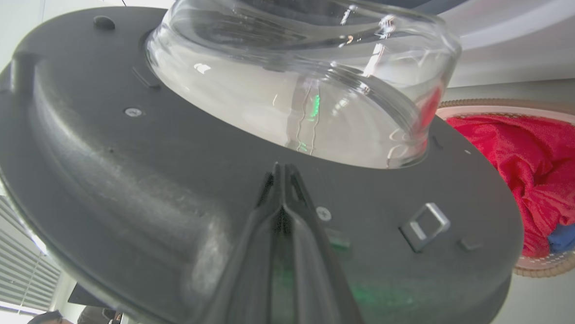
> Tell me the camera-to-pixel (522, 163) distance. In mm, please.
371 mm.
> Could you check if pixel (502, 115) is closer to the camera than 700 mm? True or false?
True.
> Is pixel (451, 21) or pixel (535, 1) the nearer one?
Pixel (535, 1).
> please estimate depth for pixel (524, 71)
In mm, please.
376 mm.
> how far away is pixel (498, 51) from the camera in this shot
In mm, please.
336 mm.
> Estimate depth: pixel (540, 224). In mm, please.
352 mm.
